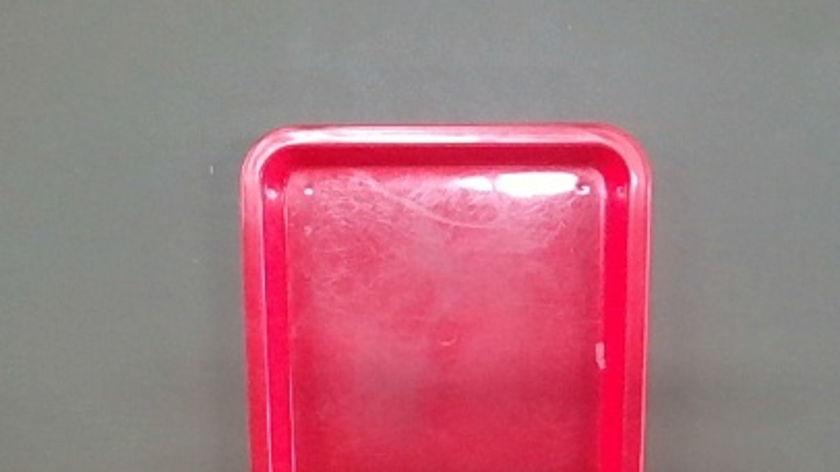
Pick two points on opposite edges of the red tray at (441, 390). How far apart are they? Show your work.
Actual span ≈ 26.7 cm
Edges: (247, 370), (644, 370)
Span in the image = 644 - 247 = 397 px
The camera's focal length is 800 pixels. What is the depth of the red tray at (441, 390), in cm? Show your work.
Distance = focal length × actual span / span in the image = 800 × 26.7 / 397 = 53.8 cm
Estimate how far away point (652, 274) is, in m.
0.551
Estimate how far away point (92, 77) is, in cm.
54.2
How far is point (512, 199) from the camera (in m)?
0.546
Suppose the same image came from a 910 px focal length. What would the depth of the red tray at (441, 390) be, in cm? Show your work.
Distance = focal length × actual span / span in the image = 910 × 26.7 / 397 = 61.2 cm
